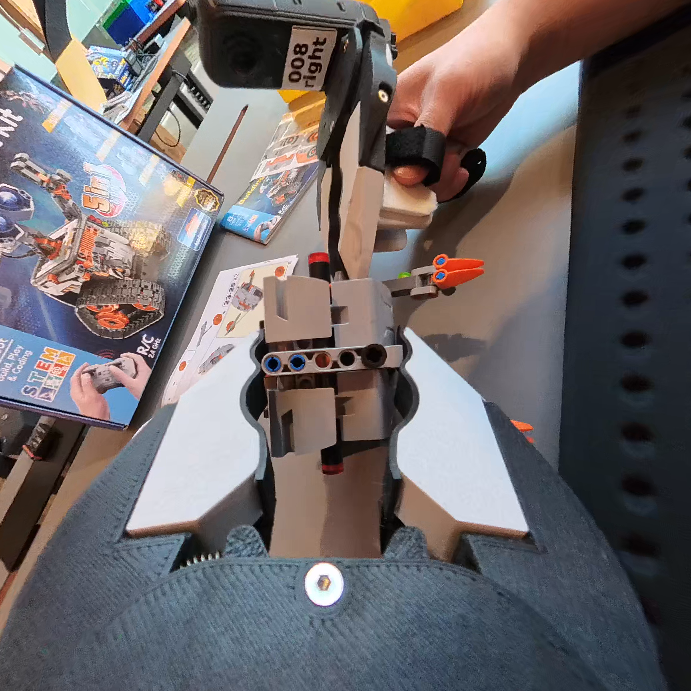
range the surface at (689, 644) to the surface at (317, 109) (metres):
0.577
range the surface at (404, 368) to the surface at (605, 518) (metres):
0.108
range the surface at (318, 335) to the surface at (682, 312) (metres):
0.163
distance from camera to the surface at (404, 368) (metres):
0.106
